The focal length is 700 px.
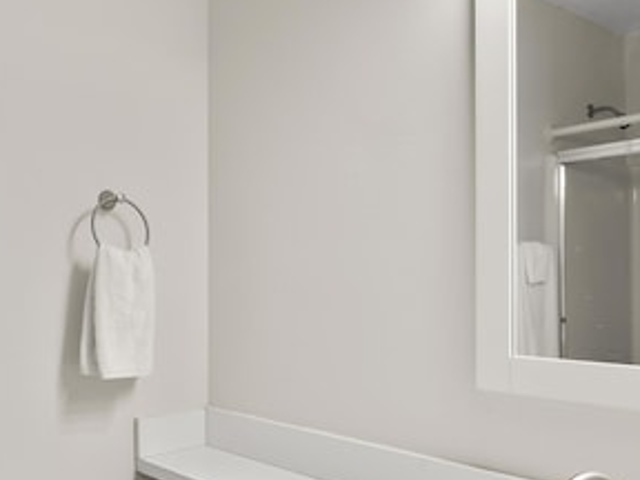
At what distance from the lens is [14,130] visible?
1599 mm

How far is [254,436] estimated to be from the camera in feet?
5.97

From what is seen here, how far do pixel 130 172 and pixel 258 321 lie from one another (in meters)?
0.53

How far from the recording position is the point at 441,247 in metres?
1.47

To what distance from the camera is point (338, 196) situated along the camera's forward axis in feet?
5.51

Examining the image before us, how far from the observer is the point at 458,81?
1.47 metres

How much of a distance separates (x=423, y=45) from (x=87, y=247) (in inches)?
36.5

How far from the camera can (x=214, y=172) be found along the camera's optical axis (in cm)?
203

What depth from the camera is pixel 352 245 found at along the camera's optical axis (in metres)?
1.65

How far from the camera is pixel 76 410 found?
167cm

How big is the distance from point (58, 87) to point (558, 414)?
134cm

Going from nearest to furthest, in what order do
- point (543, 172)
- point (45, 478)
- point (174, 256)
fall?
1. point (543, 172)
2. point (45, 478)
3. point (174, 256)

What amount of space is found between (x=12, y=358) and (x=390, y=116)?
3.40 feet

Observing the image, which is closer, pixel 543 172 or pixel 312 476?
pixel 543 172

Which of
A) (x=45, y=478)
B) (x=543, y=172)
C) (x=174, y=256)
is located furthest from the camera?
(x=174, y=256)

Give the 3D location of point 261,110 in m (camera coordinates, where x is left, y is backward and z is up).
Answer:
(0.17, -1.90, 0.34)

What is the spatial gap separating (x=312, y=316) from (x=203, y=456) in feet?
1.68

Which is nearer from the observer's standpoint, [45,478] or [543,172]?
[543,172]

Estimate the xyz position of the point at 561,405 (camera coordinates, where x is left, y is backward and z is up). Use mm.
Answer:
(-420, -1287, -298)

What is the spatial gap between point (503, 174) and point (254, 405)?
911 mm

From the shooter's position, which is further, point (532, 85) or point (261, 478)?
point (261, 478)

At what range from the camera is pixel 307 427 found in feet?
5.63

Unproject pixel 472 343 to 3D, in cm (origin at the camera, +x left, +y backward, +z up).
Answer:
(-29, -141, -21)
